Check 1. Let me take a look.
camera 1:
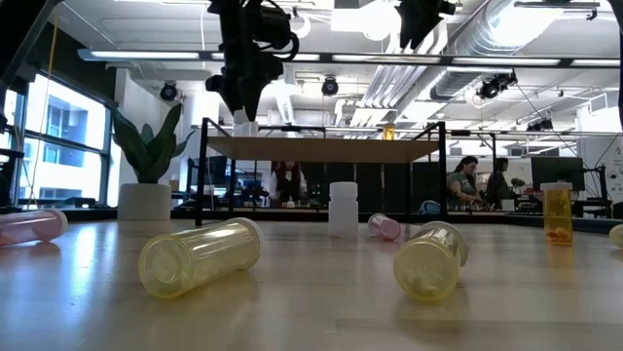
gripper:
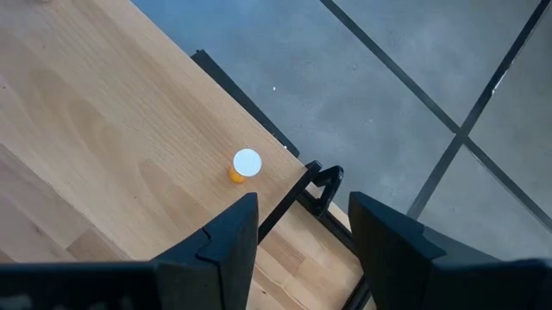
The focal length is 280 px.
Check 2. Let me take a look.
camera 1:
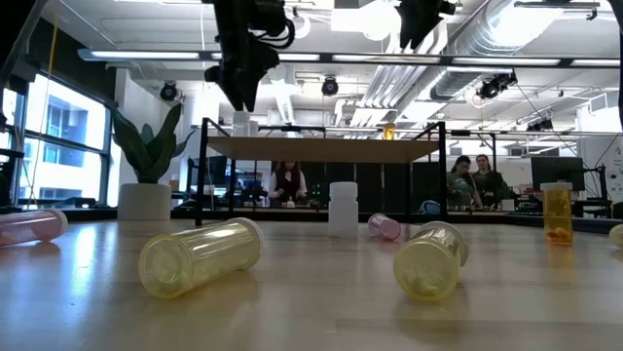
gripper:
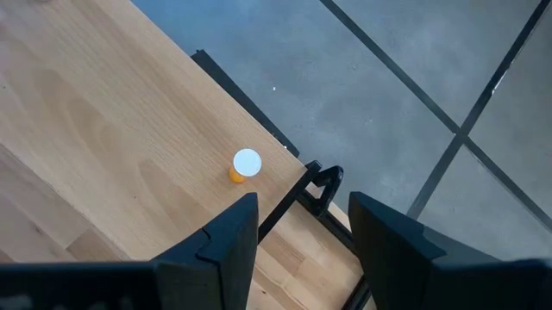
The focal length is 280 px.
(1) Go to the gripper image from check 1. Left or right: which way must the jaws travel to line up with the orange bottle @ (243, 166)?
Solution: left
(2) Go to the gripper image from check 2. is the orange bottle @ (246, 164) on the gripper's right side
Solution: no
